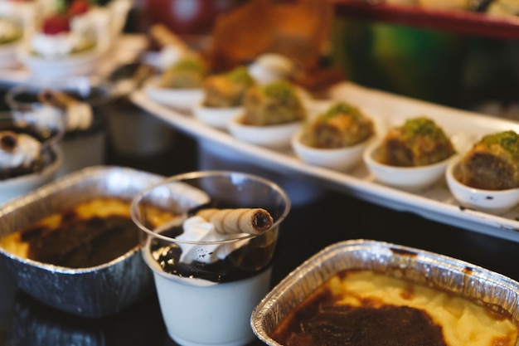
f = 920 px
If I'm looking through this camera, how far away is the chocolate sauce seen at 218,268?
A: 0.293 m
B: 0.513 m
B
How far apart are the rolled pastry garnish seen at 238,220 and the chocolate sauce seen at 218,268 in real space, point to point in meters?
0.029 m.
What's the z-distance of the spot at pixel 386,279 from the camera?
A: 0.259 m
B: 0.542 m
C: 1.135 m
B
